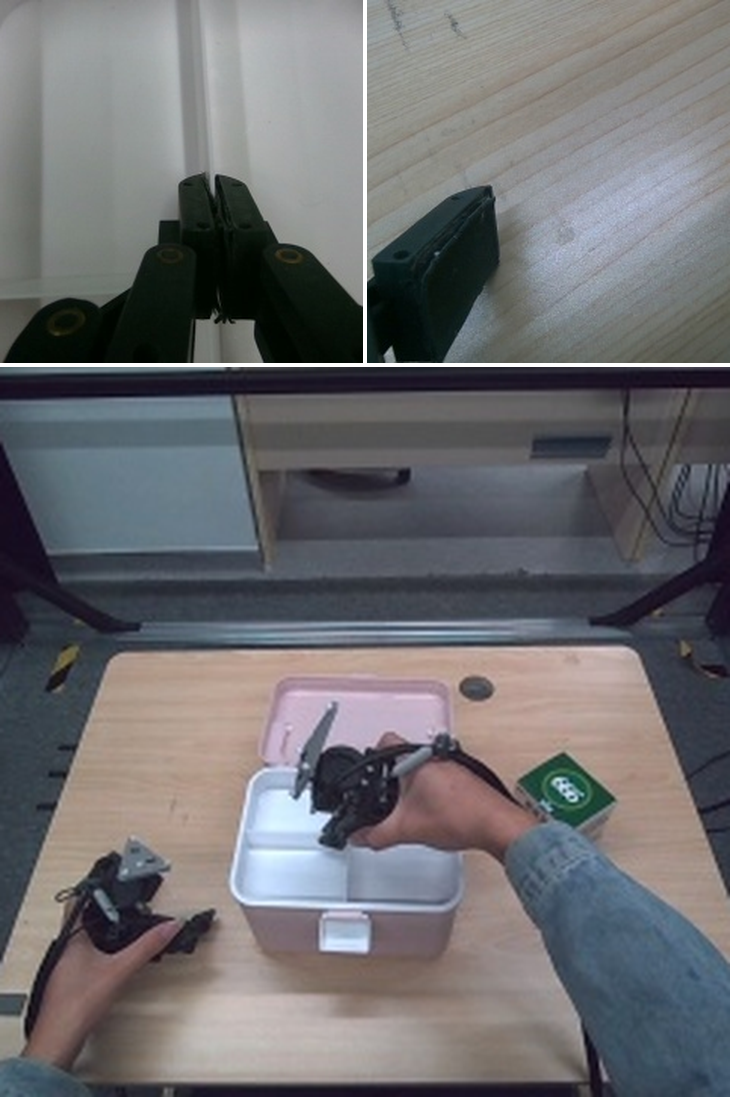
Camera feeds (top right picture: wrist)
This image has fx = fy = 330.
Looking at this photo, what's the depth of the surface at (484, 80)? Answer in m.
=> 0.134 m.
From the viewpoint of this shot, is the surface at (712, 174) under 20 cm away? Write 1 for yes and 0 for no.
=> 1
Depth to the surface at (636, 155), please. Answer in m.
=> 0.114 m.
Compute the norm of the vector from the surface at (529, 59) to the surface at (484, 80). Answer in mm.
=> 20 mm.
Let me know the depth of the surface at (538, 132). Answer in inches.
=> 4.8 in.
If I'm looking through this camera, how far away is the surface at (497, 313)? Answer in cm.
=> 10.3 cm.
